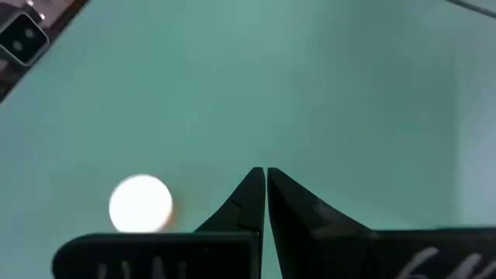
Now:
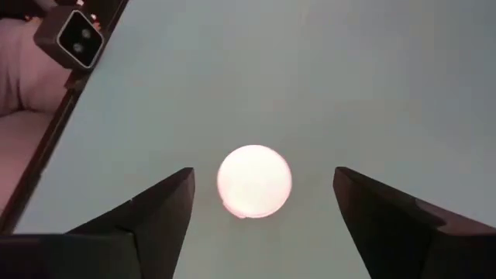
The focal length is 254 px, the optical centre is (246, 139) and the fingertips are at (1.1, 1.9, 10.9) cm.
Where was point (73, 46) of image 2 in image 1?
[12, 43]
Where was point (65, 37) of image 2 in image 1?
[5, 35]
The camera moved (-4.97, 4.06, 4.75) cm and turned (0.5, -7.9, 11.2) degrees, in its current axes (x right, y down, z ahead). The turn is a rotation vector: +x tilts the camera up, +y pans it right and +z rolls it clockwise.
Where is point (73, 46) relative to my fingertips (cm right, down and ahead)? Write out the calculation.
Same point in image 1: (12, 43)
Lens distortion: small
Without the rotation = (12, 43) rotated by (-0.5, 7.9, -11.2) degrees = (58, 95)
Parallax in y = 95 − 46 = 49 px
Pixels from centre = 95 − 139 = -44 px
Depth = (focal length × move down − pixels from centre × move ahead) ÷ parallax = (254 × 4.06 − (-44) × 4.75) ÷ 49 = (1031.24 − (-209)) ÷ 49 = 1240.24 ÷ 49 = 25.3 cm
Right of the camera ≈ -17.5 cm
Down from the camera ≈ -9.4 cm
From the fingertips = (right, down, depth) − fingertips = (-17.5, -9.4, 25.3) − (1.1, 1.9, 10.9) = (-18.6, -11.3, 14.4) cm
Between the fingers? no
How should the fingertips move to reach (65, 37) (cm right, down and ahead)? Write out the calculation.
Same point in image 1: (5, 35)
Lens distortion: small
Without the rotation = (5, 35) rotated by (-0.5, 7.9, -11.2) degrees = (52, 89)
Parallax in y = 89 − 37 = 52 px
Pixels from centre = 89 − 139 = -50 px
Depth = (focal length × move down − pixels from centre × move ahead) ÷ parallax = (254 × 4.06 − (-50) × 4.75) ÷ 52 = (1031.24 − (-237.5)) ÷ 52 = 1268.74 ÷ 52 = 24.4 cm
Right of the camera ≈ -17.6 cm
Down from the camera ≈ -9.9 cm
From the fingertips = (right, down, depth) − fingertips = (-17.6, -9.9, 24.4) − (1.1, 1.9, 10.9) = (-18.7, -11.8, 13.5) cm
Between the fingers? no
